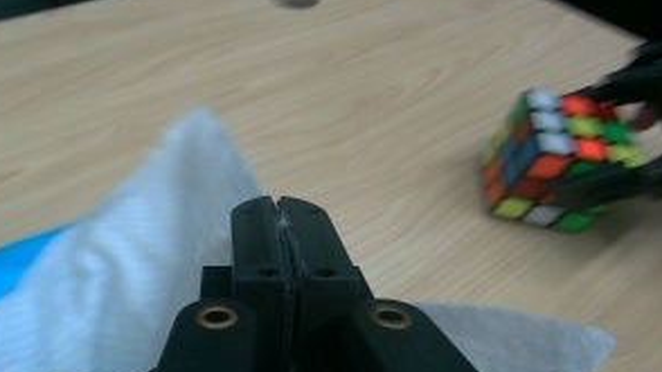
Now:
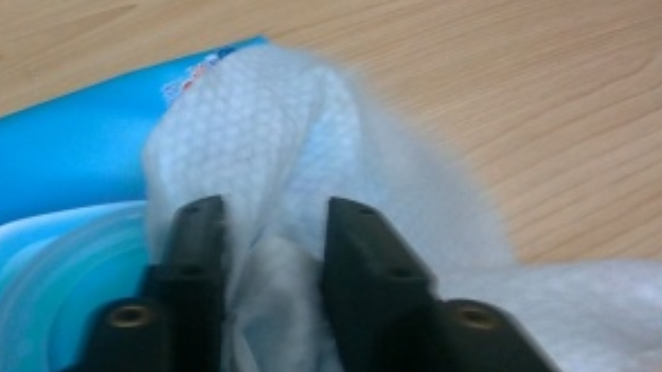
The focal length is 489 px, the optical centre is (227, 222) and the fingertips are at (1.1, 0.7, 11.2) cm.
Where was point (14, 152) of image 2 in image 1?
out of view
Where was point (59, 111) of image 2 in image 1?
out of view
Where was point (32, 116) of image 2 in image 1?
out of view
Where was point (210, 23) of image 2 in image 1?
[85, 185]
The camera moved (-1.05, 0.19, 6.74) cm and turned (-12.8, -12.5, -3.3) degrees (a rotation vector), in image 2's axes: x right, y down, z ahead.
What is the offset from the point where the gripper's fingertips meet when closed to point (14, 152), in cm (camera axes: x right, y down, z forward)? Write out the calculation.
Same point in image 1: out of view, so can't triangulate
Estimated depth ~ 12.9 cm
Right of the camera = (x - centre x) * depth / focal length = (14 - 227) * 12.9 / 489 = -5.6 cm
Down from the camera = (y - centre y) * depth / focal length = (152 - 222) * 12.9 / 489 = -1.8 cm
From the fingertips = (right, down, depth) - fingertips = (-5.6, -1.8, 12.9) - (1.1, 0.7, 11.2) = (-6.7, -2.5, 1.7) cm
If I closed now, would that point be between the fingertips? no
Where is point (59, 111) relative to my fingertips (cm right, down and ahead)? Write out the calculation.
Same point in image 1: out of view, so can't triangulate
Estimated depth ~ 13.4 cm
Right of the camera = (x - centre x) * depth / focal length = (59 - 227) * 13.4 / 489 = -4.6 cm
Down from the camera = (y - centre y) * depth / focal length = (111 - 222) * 13.4 / 489 = -3.0 cm
From the fingertips = (right, down, depth) - fingertips = (-4.6, -3.0, 13.4) - (1.1, 0.7, 11.2) = (-5.7, -3.7, 2.2) cm
If I closed now, would that point be between the fingertips? no
